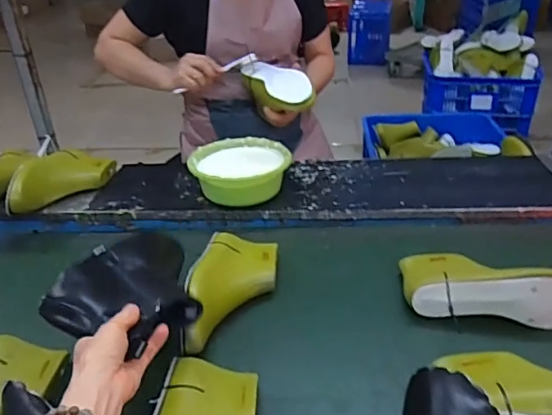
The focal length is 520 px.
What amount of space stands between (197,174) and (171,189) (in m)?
0.100

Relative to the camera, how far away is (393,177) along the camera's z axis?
105.0cm

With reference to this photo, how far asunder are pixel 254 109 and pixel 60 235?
18.70 inches

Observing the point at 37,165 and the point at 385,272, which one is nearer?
the point at 385,272

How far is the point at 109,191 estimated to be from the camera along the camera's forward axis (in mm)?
1063

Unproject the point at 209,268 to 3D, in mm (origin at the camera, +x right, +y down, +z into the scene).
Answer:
(-97, 89, 762)

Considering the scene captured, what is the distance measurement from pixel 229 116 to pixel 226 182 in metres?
0.293

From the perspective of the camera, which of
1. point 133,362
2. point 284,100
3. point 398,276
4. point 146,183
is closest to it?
point 133,362

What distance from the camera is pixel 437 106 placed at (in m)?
2.112

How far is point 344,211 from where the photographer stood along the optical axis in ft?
3.131

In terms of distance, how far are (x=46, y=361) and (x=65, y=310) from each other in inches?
5.37

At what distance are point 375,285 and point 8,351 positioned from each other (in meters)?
0.522

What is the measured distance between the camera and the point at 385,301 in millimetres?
772

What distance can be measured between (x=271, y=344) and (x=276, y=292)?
123 mm

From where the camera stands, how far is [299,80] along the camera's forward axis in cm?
98.9

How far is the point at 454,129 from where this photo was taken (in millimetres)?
1719

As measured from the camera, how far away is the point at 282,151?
3.323 feet

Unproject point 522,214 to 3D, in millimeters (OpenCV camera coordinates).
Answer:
(438, 12, 928)

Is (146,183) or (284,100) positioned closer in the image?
(284,100)

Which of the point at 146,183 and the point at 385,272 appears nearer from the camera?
the point at 385,272

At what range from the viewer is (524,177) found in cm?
103.4

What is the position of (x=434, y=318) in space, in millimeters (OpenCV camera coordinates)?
(221, 155, 731)

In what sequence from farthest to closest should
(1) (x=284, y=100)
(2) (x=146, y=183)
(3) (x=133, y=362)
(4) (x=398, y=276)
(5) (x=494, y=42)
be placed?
(5) (x=494, y=42) > (2) (x=146, y=183) > (1) (x=284, y=100) > (4) (x=398, y=276) > (3) (x=133, y=362)
